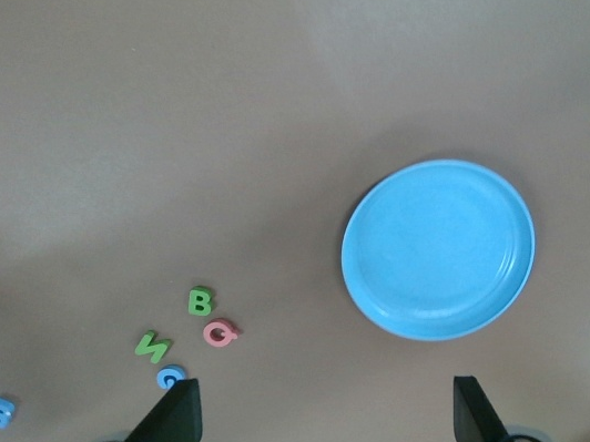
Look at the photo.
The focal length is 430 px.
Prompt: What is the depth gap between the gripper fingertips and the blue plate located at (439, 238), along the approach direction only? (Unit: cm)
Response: 29.3 cm

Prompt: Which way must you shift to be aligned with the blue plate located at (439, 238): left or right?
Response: right

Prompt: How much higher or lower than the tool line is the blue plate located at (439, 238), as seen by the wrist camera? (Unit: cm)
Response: 1.6 cm up

